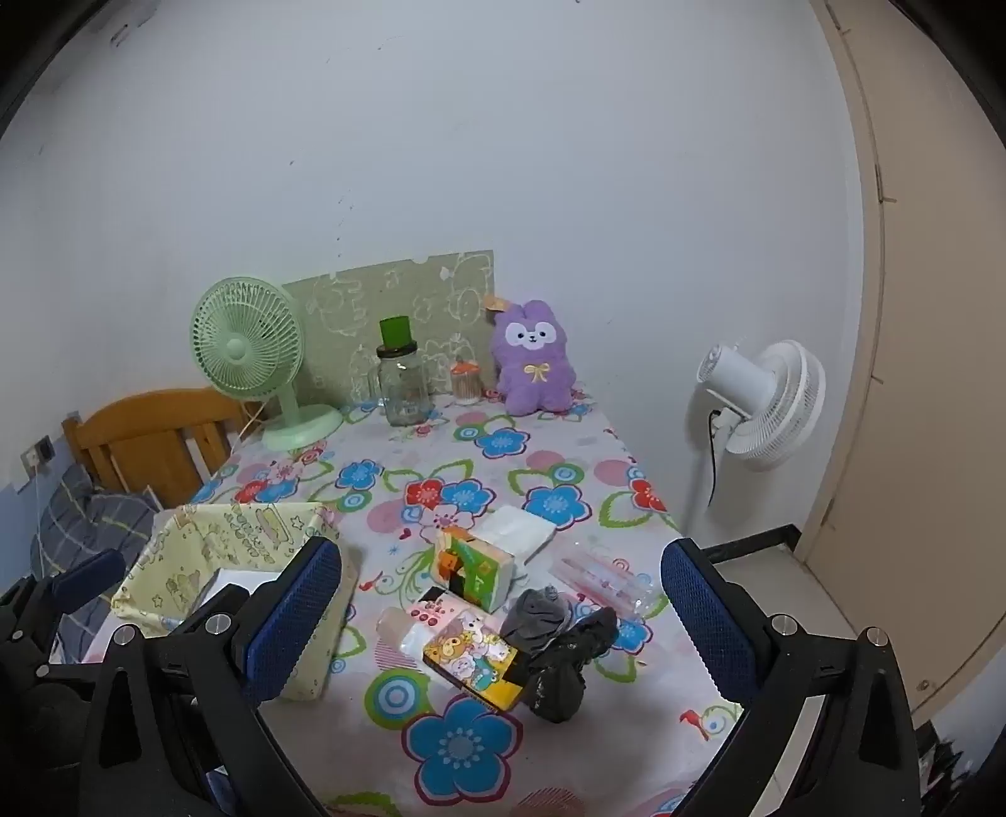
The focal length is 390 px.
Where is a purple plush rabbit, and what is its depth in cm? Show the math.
Pixel: (529, 341)
Endpoints: (497, 363), (565, 353)
Apparent size = √((565 - 497)² + (363 - 353)²) = 69 px
Real size ≈ 12.3 cm
Distance = focal length · real size / apparent size = 390 · 12.3 / 69 = 69.5 cm
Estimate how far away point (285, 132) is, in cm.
52.3
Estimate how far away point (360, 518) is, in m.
0.452
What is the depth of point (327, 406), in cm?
75.5
